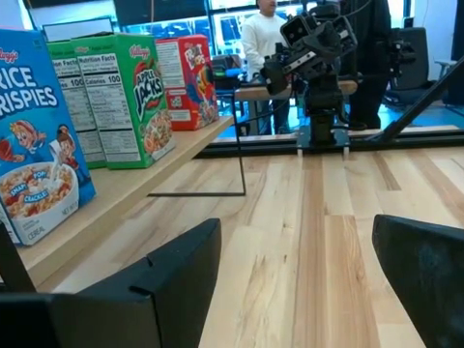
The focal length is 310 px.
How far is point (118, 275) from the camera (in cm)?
6.6
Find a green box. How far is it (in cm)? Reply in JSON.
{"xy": [61, 48], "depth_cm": 27.3}
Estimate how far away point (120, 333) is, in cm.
4.9
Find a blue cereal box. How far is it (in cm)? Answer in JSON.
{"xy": [22, 174], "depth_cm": 18.5}
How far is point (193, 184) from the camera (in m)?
0.652
